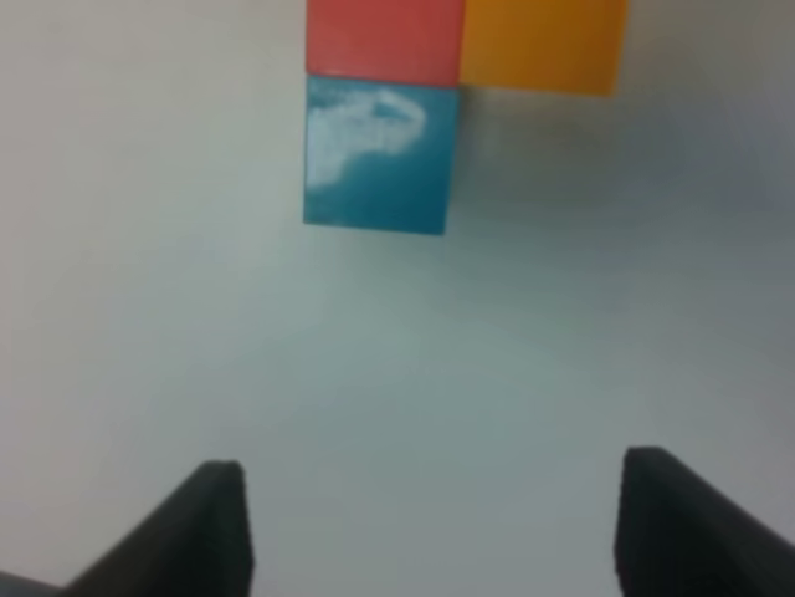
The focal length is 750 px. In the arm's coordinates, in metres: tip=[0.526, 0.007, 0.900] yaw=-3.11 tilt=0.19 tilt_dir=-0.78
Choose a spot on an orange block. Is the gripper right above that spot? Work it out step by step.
Orange block: at (528, 44)
Where the gripper would land: (447, 279)
Error right in the picture ≈ 0.020 m
Error up in the picture ≈ 0.072 m
Picture right, in the arm's axes = (cos(yaw), sin(yaw)) = (cos(-3.11), sin(-3.11)) = (-1.000, -0.032)
Picture up, in the arm's axes = (-sin(yaw), cos(yaw)) = (0.032, -1.000)
Move = error right * picture right + error up * picture up = 0.020 * (-1.000, -0.032) + 0.072 * (0.032, -1.000) = (-0.018, -0.073) m
Goal = tip + move = (0.526, 0.007) + (-0.018, -0.073) = (0.508, -0.066) m
Length of the move = sqrt((-0.018)^2 + (-0.073)^2) = 0.075 m
Lined up (within 0.02 m)? 0.075 >= 0.02, so no
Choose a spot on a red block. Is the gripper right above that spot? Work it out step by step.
Red block: at (370, 40)
Where the gripper would land: (447, 279)
Error right in the picture ≈ -0.020 m
Error up in the picture ≈ 0.074 m
Picture right, in the arm's axes = (cos(yaw), sin(yaw)) = (cos(-3.11), sin(-3.11)) = (-1.000, -0.032)
Picture up, in the arm's axes = (-sin(yaw), cos(yaw)) = (0.032, -1.000)
Move = error right * picture right + error up * picture up = -0.020 * (-1.000, -0.032) + 0.074 * (0.032, -1.000) = (0.022, -0.073) m
Goal = tip + move = (0.526, 0.007) + (0.022, -0.073) = (0.548, -0.066) m
Length of the move = sqrt(0.022^2 + (-0.073)^2) = 0.076 m
Lined up (within 0.02 m)? 0.076 >= 0.02, so no
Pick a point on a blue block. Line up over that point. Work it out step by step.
Blue block: at (379, 137)
Where the gripper would land: (447, 279)
Error right in the picture ≈ -0.017 m
Error up in the picture ≈ 0.050 m
Picture right, in the arm's axes = (cos(yaw), sin(yaw)) = (cos(-3.11), sin(-3.11)) = (-1.000, -0.032)
Picture up, in the arm's axes = (-sin(yaw), cos(yaw)) = (0.032, -1.000)
Move = error right * picture right + error up * picture up = -0.017 * (-1.000, -0.032) + 0.050 * (0.032, -1.000) = (0.019, -0.049) m
Goal = tip + move = (0.526, 0.007) + (0.019, -0.049) = (0.545, -0.042) m
Length of the move = sqrt(0.019^2 + (-0.049)^2) = 0.053 m
Already lined up (within 0.02 m)? 0.053 >= 0.02, so no
